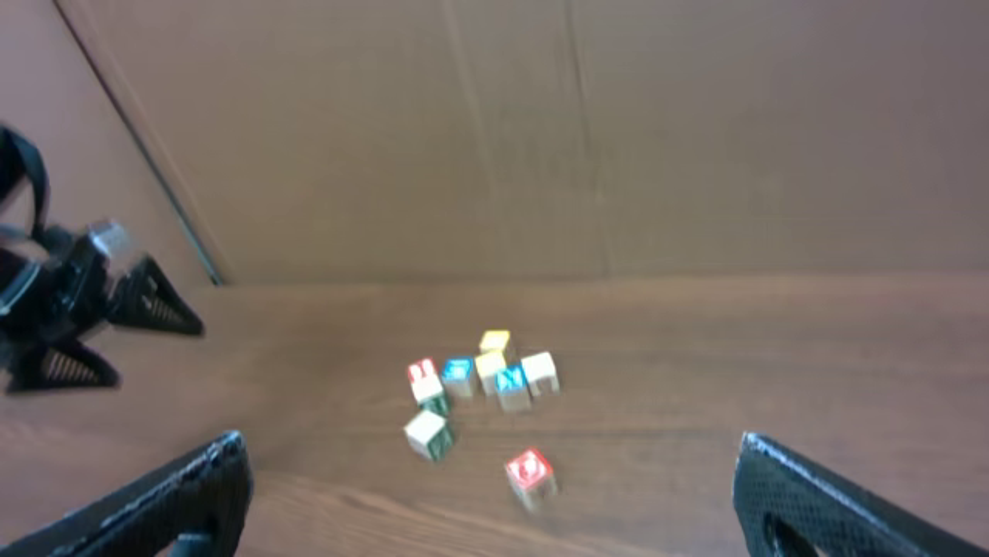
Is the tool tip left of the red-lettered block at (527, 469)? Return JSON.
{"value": true}
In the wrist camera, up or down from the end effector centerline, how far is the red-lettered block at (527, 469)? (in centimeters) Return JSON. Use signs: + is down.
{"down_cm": 24.7}
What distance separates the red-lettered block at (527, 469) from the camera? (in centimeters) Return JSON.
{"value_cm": 41.5}
